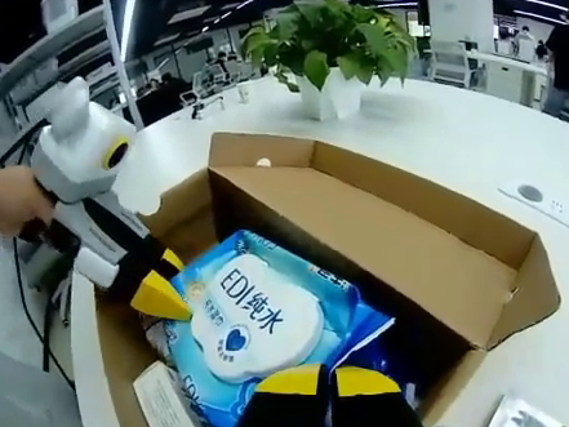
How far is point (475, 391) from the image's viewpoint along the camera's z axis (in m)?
0.122

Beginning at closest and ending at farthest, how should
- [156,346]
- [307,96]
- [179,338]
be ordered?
[179,338] → [156,346] → [307,96]

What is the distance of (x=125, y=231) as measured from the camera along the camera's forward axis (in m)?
0.207

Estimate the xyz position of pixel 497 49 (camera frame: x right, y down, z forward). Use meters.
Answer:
(3.637, -3.232, 3.146)

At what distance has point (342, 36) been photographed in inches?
17.53

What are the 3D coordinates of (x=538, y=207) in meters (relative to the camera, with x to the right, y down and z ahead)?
(0.322, -0.021, 0.236)

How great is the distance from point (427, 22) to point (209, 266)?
5.979m

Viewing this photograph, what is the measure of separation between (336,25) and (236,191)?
0.420 metres

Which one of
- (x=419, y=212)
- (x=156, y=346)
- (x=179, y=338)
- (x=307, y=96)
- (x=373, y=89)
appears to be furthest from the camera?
(x=373, y=89)

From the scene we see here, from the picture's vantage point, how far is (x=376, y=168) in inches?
11.57

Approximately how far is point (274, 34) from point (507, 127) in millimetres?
554

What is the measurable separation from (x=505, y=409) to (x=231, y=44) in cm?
724.5

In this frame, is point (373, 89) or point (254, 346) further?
point (373, 89)

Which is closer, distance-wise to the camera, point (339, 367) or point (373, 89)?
point (339, 367)

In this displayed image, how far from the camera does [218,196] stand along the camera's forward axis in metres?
0.295

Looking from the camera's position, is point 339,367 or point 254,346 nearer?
point 339,367

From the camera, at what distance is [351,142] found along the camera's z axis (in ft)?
1.555

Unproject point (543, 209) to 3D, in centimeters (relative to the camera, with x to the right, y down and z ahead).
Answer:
(32.6, -1.8, 22.9)

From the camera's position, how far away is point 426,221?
24.7 cm

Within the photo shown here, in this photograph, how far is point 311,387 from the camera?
8.2cm

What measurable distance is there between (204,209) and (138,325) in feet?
0.478

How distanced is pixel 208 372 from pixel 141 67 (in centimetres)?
727.3

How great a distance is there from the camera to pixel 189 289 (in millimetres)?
203
